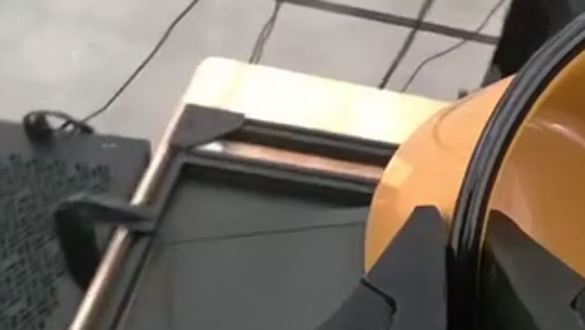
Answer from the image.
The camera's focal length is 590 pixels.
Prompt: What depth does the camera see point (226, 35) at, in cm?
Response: 210.2 centimetres

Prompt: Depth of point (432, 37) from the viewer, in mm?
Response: 2068 millimetres

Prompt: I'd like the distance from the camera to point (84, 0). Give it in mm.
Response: 2246 millimetres

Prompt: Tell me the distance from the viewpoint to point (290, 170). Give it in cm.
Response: 61.5 centimetres

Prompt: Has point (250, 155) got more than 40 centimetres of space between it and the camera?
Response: yes

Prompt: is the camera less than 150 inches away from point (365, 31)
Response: yes

